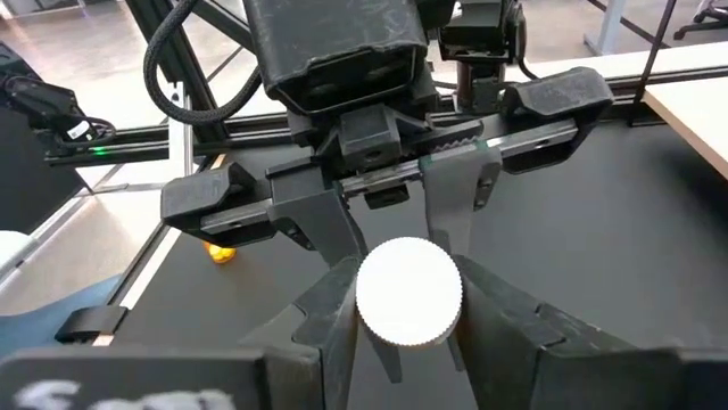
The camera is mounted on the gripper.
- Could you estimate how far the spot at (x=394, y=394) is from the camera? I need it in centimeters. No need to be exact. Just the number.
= 23
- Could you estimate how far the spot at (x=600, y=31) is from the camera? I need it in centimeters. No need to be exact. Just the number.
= 268
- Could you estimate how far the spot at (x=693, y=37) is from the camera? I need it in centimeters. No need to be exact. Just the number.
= 235
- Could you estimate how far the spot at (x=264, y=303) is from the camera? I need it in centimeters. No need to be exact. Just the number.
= 30
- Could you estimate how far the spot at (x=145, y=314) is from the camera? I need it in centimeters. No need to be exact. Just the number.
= 31
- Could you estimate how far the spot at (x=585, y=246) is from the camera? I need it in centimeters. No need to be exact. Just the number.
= 30
